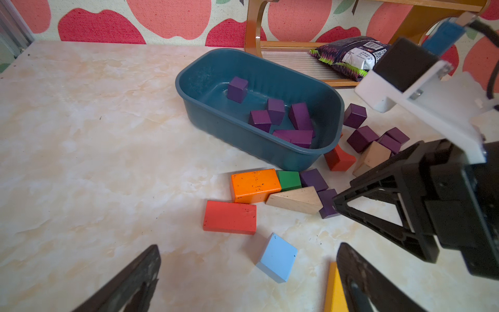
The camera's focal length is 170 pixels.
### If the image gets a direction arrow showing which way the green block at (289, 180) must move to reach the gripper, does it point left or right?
left

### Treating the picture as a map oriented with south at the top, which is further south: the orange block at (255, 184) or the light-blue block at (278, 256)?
the orange block

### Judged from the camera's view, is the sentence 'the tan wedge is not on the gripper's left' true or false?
true

